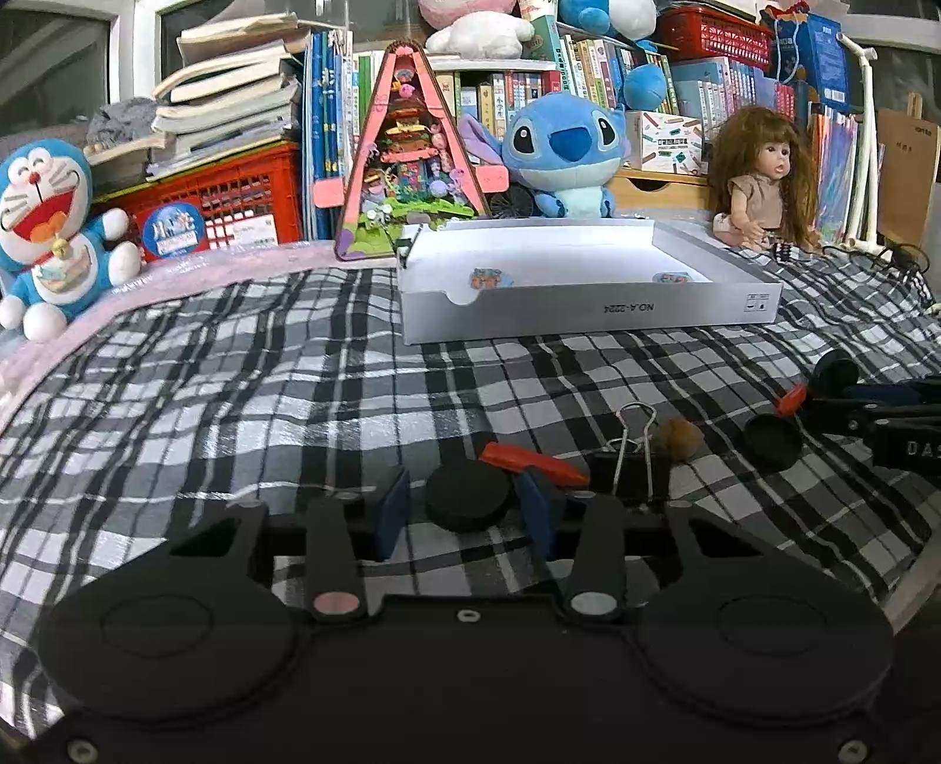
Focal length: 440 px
What's the length of the vector from the pink triangular model house seen at (x=406, y=159) to the black round cap seen at (x=468, y=497)?
40.6 cm

Could you tell me the width of the black round cap?
3.2 cm

Is the pink triangular model house or the black binder clip the nearer one?
the black binder clip

Next: the white shallow box or the brown nut, which is closer to the camera?
the brown nut

